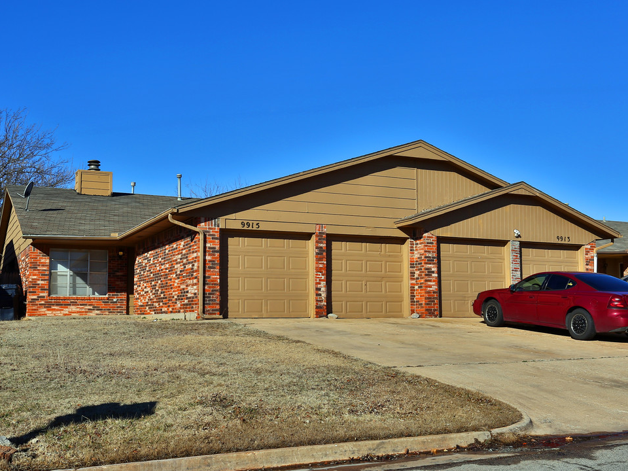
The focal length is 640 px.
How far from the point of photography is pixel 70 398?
6771mm

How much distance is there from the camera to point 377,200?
714 inches

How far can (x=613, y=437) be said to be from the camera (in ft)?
20.0

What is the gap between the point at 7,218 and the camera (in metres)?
26.4

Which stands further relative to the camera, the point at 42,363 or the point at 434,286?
the point at 434,286

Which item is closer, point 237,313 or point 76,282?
point 237,313

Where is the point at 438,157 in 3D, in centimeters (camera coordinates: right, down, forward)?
(372, -233, 1905)

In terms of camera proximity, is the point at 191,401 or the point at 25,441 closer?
the point at 25,441

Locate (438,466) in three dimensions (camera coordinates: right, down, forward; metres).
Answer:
(1.01, 1.86, 5.16)

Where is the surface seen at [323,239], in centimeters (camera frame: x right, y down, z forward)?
(26, 11, 1718)

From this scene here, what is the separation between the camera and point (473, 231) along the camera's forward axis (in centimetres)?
1853

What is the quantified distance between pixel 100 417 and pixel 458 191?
15.4m

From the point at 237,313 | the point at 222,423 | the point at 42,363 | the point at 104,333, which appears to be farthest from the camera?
the point at 237,313

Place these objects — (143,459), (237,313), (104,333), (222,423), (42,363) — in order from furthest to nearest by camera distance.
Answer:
(237,313), (104,333), (42,363), (222,423), (143,459)

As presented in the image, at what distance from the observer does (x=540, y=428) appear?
6316mm

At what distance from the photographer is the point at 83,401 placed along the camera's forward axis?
21.7ft

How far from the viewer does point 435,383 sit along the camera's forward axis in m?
7.81

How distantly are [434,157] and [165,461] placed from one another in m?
15.3

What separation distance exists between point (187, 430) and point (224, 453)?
0.68 metres

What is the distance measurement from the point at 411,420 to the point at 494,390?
1.93 metres

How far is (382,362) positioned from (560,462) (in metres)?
4.23

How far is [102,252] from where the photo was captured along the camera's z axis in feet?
71.1

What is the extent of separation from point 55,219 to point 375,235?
10.7 m
